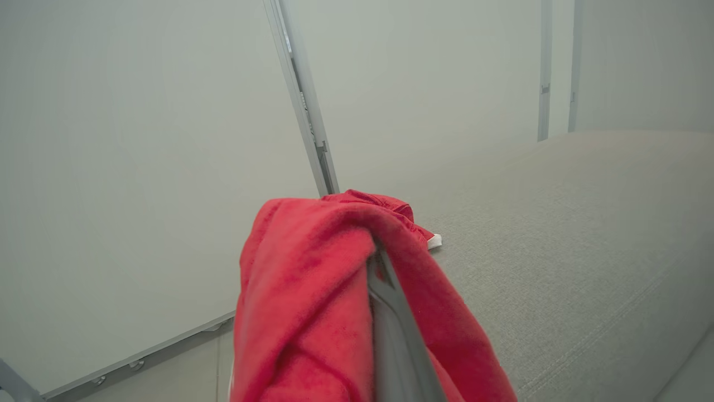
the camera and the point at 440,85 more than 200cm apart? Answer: no
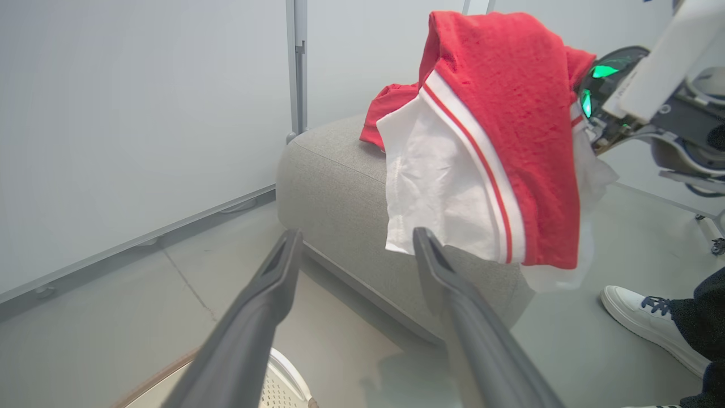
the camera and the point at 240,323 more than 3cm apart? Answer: yes
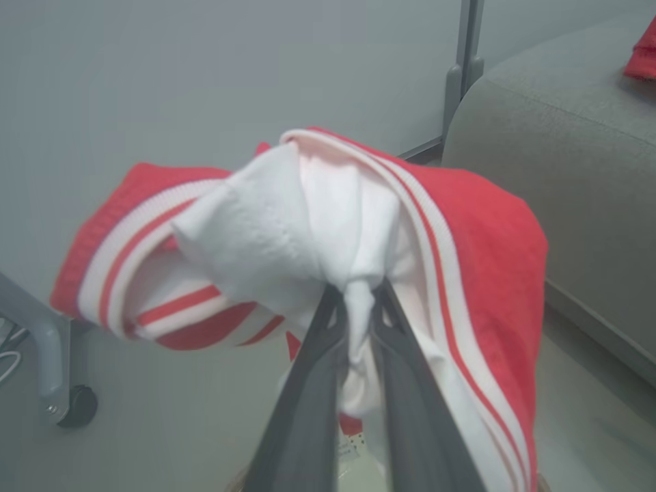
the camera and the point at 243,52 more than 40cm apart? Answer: yes
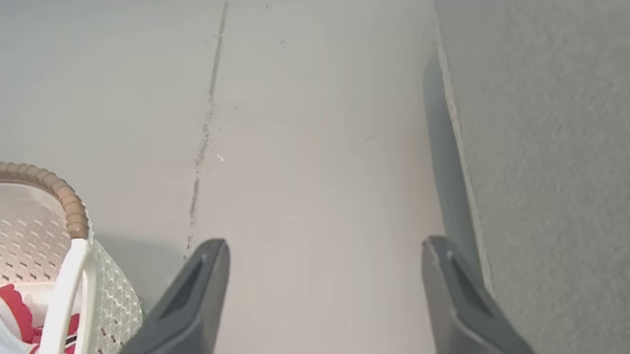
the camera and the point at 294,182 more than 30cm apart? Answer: yes
